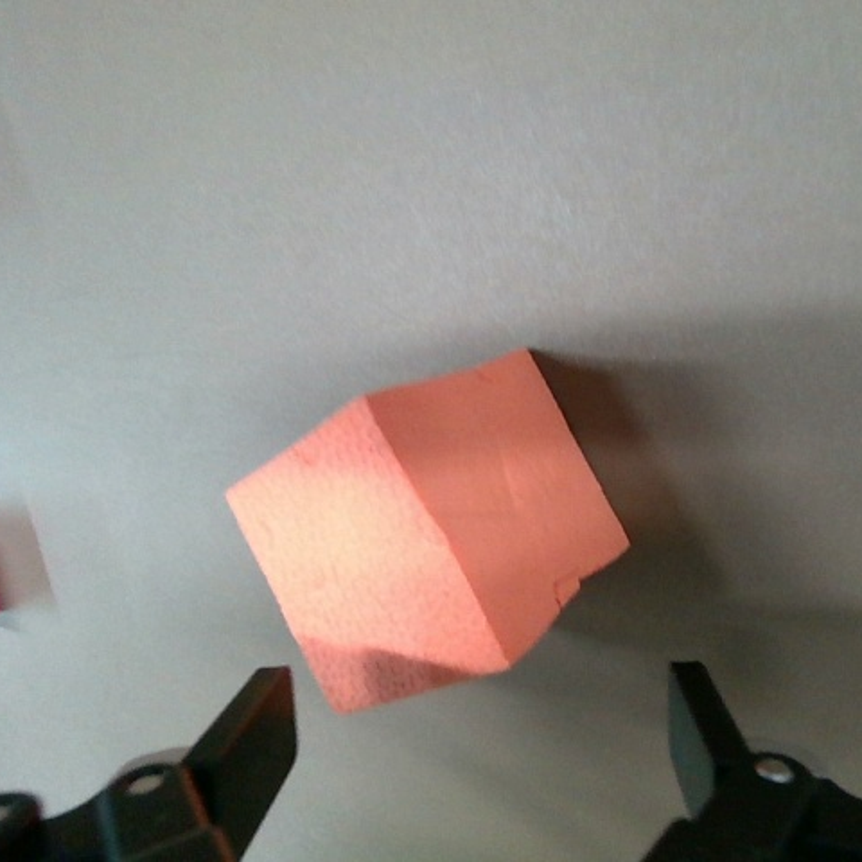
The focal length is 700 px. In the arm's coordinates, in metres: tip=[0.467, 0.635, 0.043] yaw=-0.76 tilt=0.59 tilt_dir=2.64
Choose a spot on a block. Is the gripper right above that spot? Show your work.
Block: pixel (422, 534)
Spot straight below the gripper: (560, 619)
Error right in the image ≈ 0.004 m
Error up in the image ≈ 0.048 m
Image right, in the arm's axes = (cos(yaw), sin(yaw)) = (cos(-0.76), sin(-0.76)) = (0.725, -0.689)
Image up, in the arm's axes = (-sin(yaw), cos(yaw)) = (0.689, 0.725)
Move = error right * image right + error up * image up = 0.004 * (0.725, -0.689) + 0.048 * (0.689, 0.725) = (0.036, 0.032) m
Goal = tip + move = (0.467, 0.635) + (0.036, 0.032) = (0.503, 0.667) m
Length of the move = sqrt(0.036^2 + 0.032^2) = 0.048 m
Lined up (within 0.02 m)? 0.048 >= 0.02, so no
